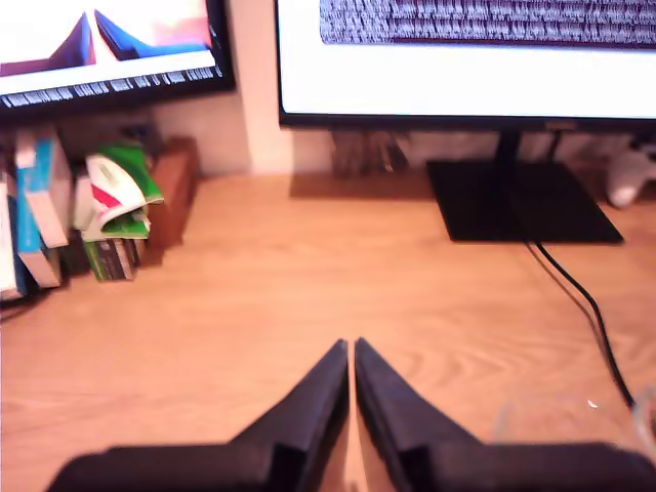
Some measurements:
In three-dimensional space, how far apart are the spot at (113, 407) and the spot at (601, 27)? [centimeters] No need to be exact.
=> 50 centimeters
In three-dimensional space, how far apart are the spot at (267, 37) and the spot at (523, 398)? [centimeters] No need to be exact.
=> 42 centimeters
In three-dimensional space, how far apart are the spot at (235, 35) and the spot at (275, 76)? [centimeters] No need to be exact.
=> 6 centimeters
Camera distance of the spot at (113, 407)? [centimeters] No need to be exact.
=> 32 centimeters
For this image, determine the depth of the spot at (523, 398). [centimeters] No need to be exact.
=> 34 centimeters
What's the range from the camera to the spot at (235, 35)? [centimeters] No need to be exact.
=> 48 centimeters
